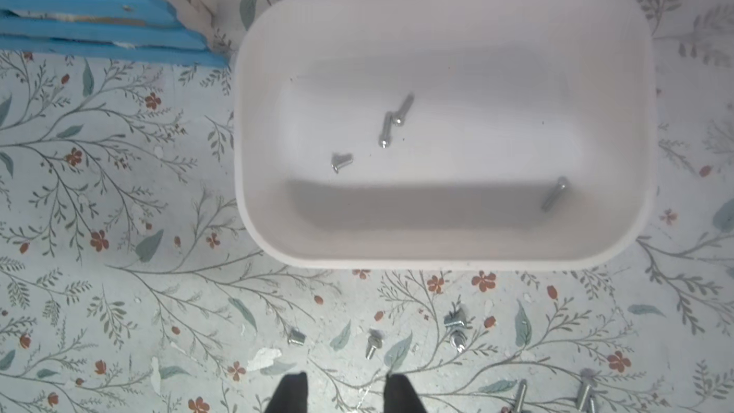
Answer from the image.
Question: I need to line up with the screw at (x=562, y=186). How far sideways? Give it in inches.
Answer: right by 6.2in

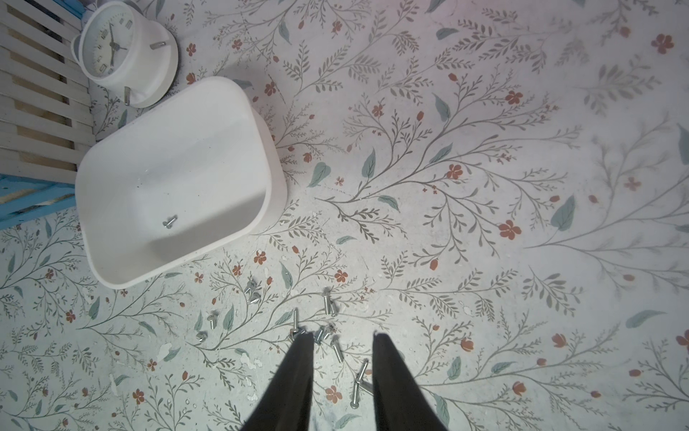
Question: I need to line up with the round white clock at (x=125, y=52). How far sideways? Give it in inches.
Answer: left by 11.0in

